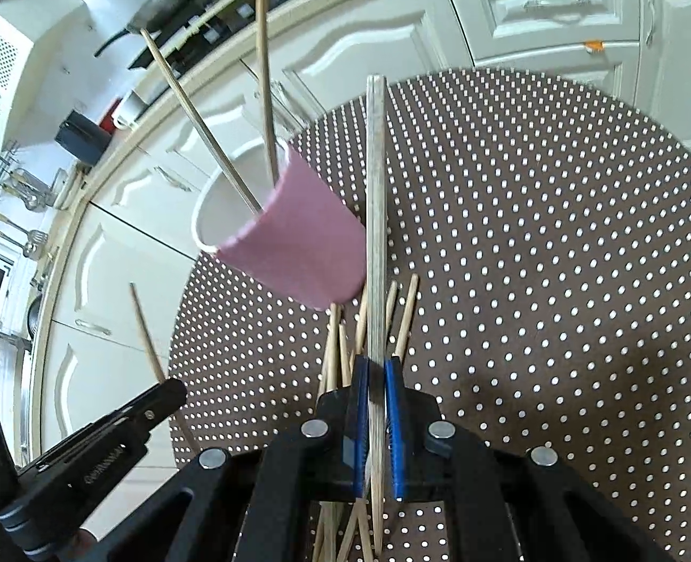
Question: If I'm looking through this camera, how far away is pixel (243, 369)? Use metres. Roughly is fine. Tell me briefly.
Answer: From the viewpoint of this photo, pixel (243, 369) is 0.27 m away.

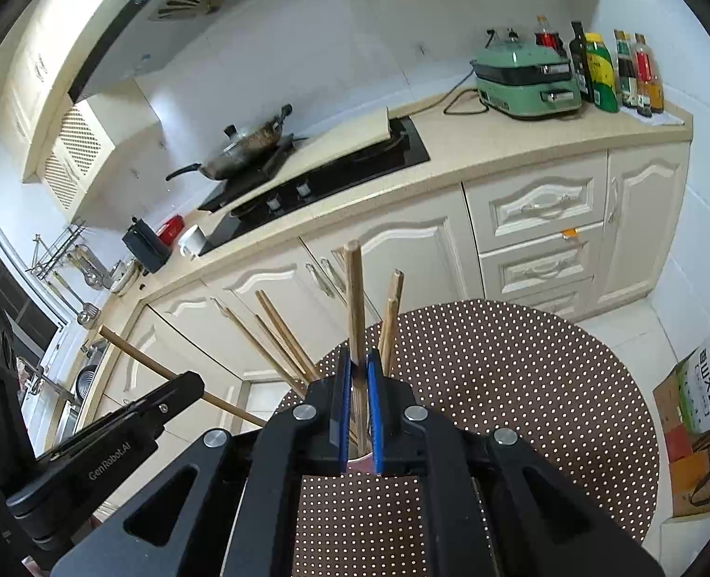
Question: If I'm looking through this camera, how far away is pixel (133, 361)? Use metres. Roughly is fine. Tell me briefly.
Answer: From the viewpoint of this photo, pixel (133, 361) is 0.84 m away.

